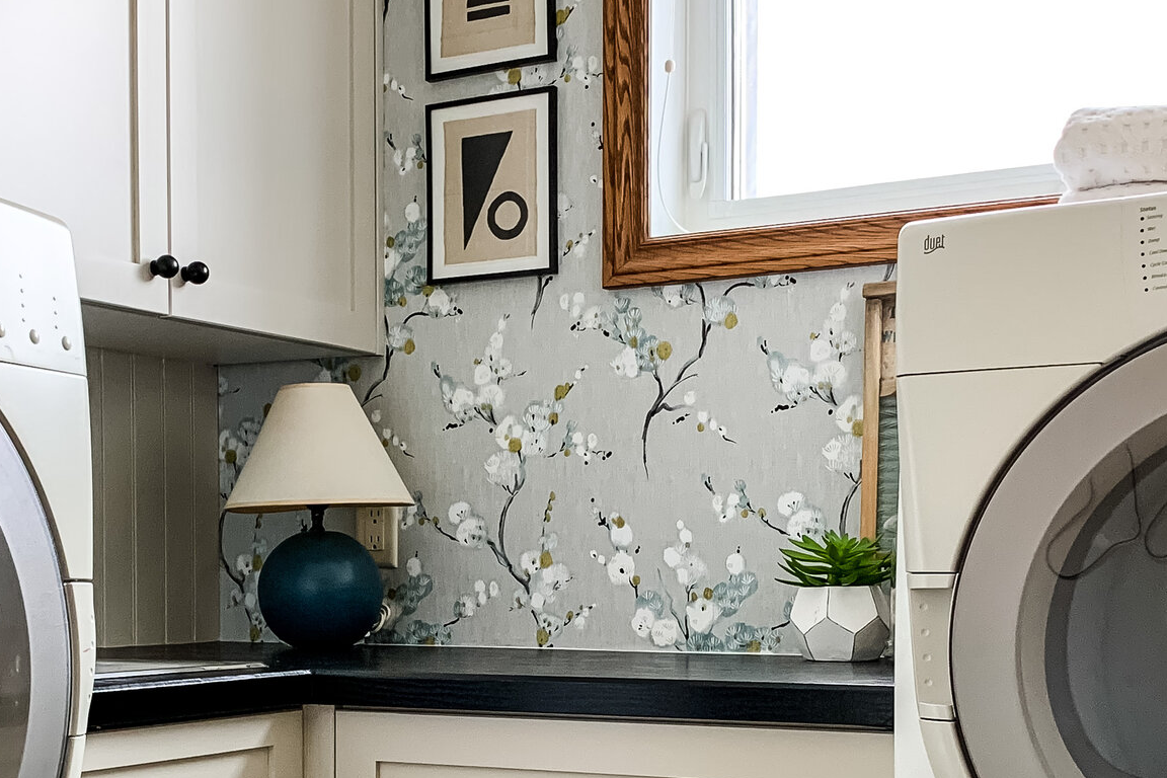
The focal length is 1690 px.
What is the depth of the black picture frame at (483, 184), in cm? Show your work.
Endpoints: (493, 95), (493, 276)
Actual size ≈ 26.4 cm
Size in pixels = 276 - 95 = 181 px
Depth = focal length · actual size / size in pixels = 1690 · 26.4 / 181 = 246.5 cm
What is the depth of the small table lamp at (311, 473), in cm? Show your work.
Endpoints: (318, 382), (318, 647)
Actual size ≈ 36.6 cm
Size in pixels = 647 - 382 = 265 px
Depth = focal length · actual size / size in pixels = 1690 · 36.6 / 265 = 233.4 cm
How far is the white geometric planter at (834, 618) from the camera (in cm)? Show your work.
Endpoints: (792, 623), (888, 623)
Actual size ≈ 11.6 cm
Size in pixels = 888 - 792 = 96 px
Depth = focal length · actual size / size in pixels = 1690 · 11.6 / 96 = 204.2 cm
